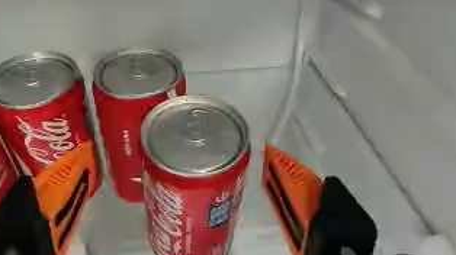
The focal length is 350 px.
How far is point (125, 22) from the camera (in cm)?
35.9
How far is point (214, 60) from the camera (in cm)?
39.3
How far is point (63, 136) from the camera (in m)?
0.209
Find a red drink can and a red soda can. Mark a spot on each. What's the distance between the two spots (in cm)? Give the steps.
Red drink can: pixel (132, 80), depth ≈ 20.5 cm
Red soda can: pixel (37, 96), depth ≈ 19.7 cm
Offset across the image ≈ 5.4 cm
Depth offset = 20.5 - 19.7 = 0.8 cm
Total distance = sqrt(offset across the image^2 + depth offset^2) = sqrt(5.4^2 + 0.8^2) = 5.5 cm
